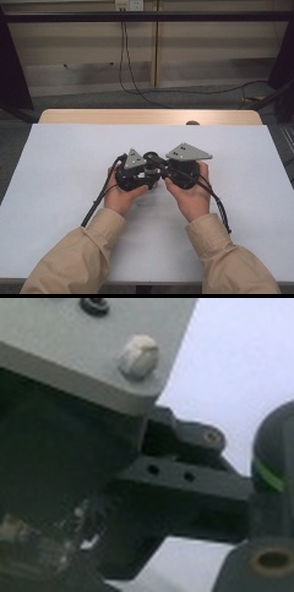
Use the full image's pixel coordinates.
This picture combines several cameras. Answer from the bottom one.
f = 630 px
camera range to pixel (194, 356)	34 cm
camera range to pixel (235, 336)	35 cm
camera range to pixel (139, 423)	10 cm
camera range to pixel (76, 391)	9 cm
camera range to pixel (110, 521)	16 cm
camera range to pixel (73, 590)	13 cm
